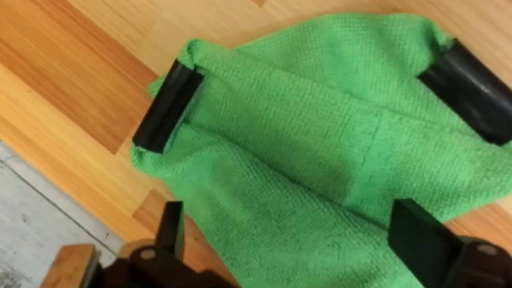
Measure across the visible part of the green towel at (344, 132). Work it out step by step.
Physical size ≈ 16.1 cm
Endpoints: (217, 251), (448, 36)
Size in the image = sqrt((448 - 217)^2 + (251 - 36)^2) = 316 px
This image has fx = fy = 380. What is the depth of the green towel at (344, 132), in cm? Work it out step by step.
Distance from the camera = focal length * physical size / size in the image = 380 * 16.1 / 316 = 19.4 cm
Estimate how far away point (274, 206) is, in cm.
21.0
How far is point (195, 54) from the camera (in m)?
0.205
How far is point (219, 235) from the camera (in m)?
0.226
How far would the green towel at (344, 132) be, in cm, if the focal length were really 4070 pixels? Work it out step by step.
Distance from the camera = focal length * physical size / size in the image = 4070 * 16.1 / 316 = 207.4 cm
